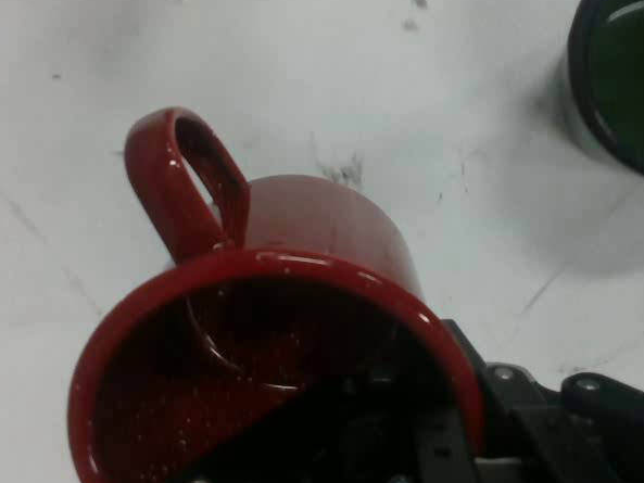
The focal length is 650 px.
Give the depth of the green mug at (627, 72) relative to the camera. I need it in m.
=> 0.279 m
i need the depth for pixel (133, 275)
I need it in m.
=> 0.348 m
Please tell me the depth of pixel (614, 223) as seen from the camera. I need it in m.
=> 0.295 m
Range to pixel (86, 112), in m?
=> 0.346 m
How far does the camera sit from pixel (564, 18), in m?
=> 0.293 m
